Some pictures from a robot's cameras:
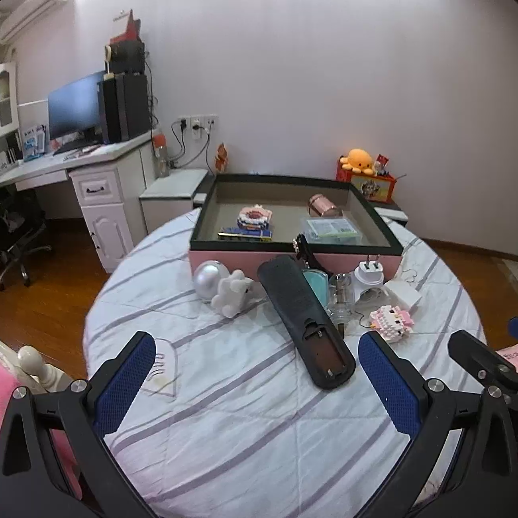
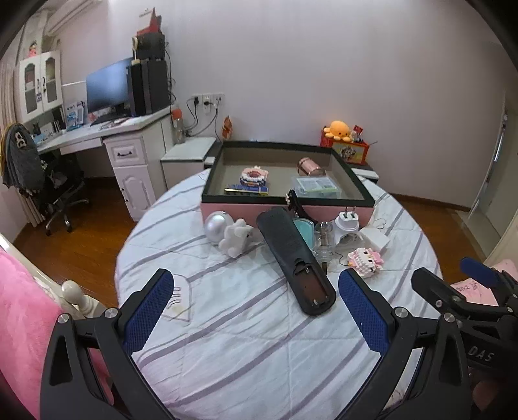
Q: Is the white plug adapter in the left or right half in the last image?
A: Right
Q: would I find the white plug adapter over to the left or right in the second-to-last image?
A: Right
